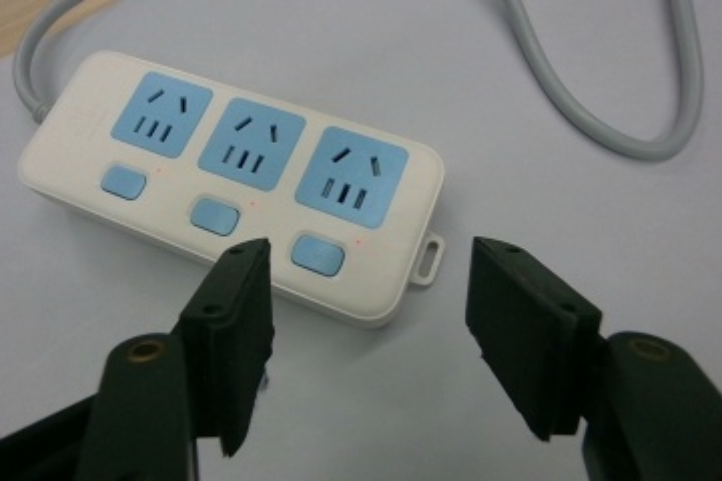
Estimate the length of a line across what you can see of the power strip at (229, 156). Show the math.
True size: about 7.0 cm
Endpoints: (189, 254), (255, 94)
Apparent size = sqrt((255 - 189)^2 + (254 - 94)^2) = 173 px
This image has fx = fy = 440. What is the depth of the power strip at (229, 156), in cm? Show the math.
Distance = focal length * true size / apparent size = 440 * 7.0 / 173 = 17.8 cm
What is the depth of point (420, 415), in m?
0.163
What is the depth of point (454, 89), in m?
0.204
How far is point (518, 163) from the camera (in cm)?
18.9
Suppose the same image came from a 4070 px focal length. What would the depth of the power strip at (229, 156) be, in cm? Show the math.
Distance = focal length * true size / apparent size = 4070 * 7.0 / 173 = 164.7 cm
